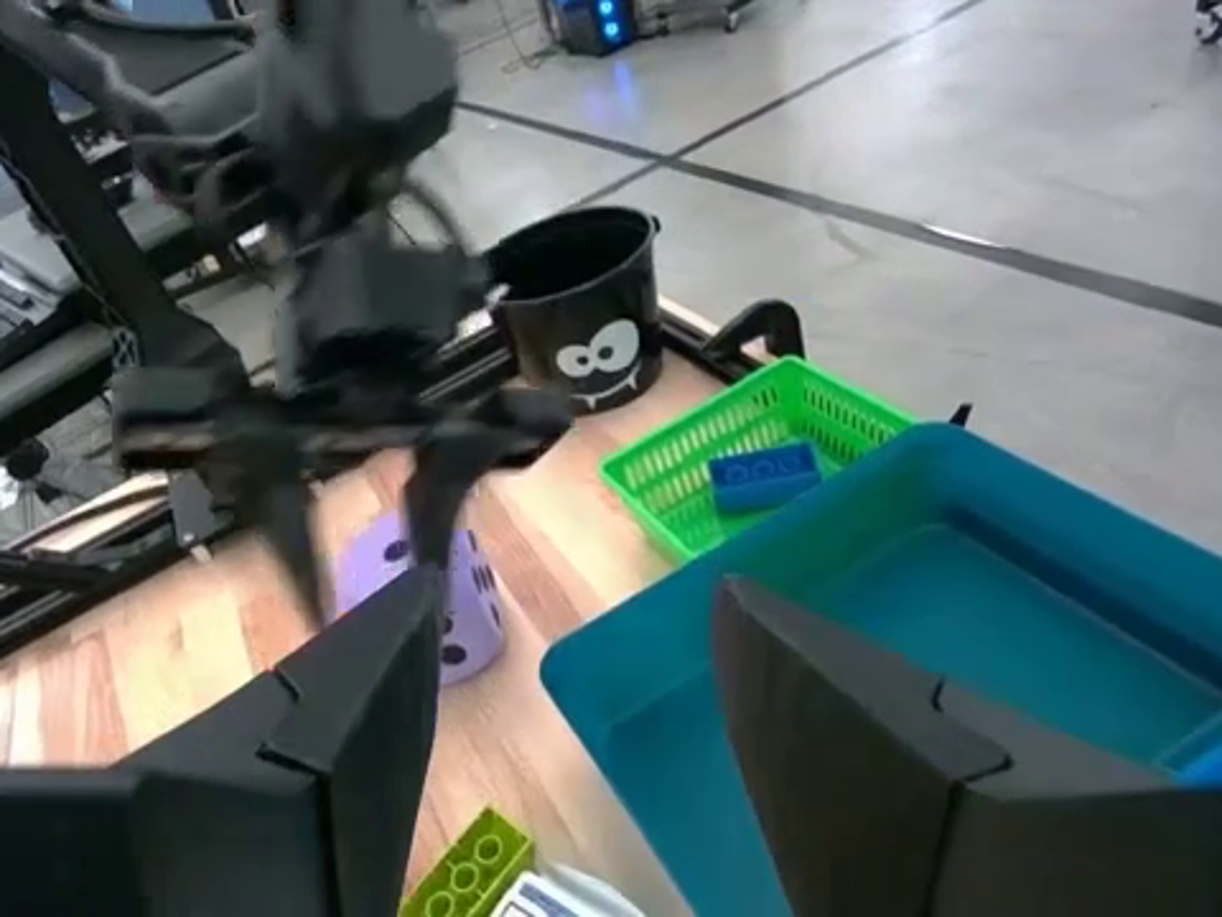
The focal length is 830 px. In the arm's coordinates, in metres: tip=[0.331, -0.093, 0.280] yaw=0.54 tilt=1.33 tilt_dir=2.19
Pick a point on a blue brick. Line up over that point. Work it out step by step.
Blue brick: pixel (762, 472)
Spot straight below the gripper: below the image
Gap right in the image ≈ 0.070 m
Gap up in the image ≈ 0.322 m
Image right, in the arm's axes = (cos(yaw), sin(yaw)) = (cos(0.54), sin(0.54)) = (0.858, 0.514)
Image up, in the arm's axes = (-sin(yaw), cos(yaw)) = (-0.514, 0.858)
Move = gap right × image right + gap up × image up = 0.070 × (0.858, 0.514) + 0.322 × (-0.514, 0.858) = (-0.105, 0.312) m
New position = tip + move = (0.331, -0.093) + (-0.105, 0.312) = (0.226, 0.219) m
Distance to move = √((-0.105)² + 0.312²) = 0.329 m
Already lined up (within 0.02 m)? 0.329 ≥ 0.02, so no
